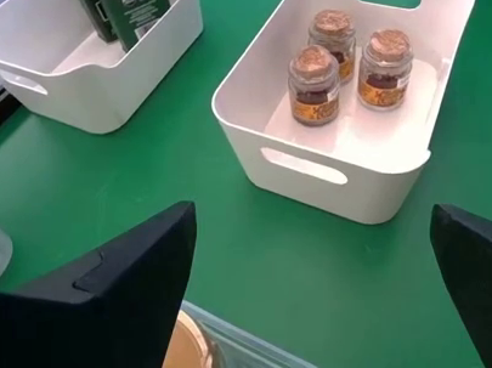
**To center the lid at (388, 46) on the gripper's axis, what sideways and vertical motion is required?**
Right: 80 mm and up: 30 mm

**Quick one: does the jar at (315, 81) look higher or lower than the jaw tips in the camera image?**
Higher

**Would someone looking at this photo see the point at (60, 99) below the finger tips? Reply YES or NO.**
NO

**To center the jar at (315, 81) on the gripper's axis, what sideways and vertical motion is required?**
Right: 25 mm and up: 5 mm

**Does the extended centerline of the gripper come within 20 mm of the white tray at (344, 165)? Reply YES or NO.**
NO

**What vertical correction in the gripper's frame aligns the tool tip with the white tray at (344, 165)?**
Down: 27 mm

